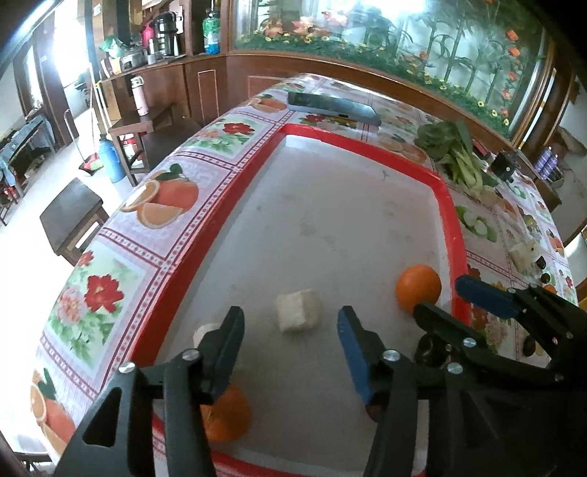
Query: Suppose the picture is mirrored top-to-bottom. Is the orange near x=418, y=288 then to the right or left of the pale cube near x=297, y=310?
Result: right
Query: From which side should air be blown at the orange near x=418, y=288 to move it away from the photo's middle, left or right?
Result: left
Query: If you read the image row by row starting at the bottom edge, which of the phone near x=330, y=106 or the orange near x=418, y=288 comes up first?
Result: the orange
